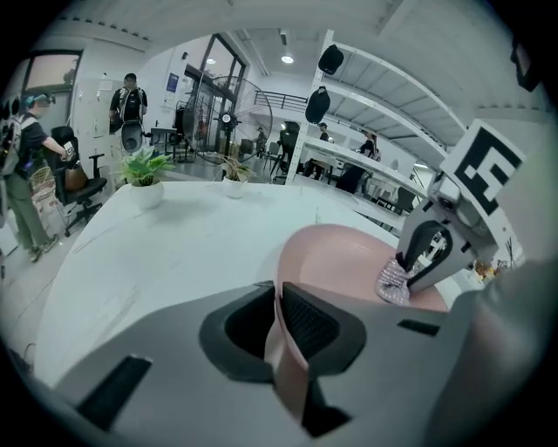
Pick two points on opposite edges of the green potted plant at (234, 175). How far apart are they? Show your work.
Actual span ≈ 6.5 cm
Edges: (224, 190), (241, 165)
Span in the image = sqrt((241 - 224)^2 + (190 - 165)^2) = 30 px
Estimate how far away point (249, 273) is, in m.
0.137
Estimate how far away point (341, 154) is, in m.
0.887
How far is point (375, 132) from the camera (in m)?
1.110
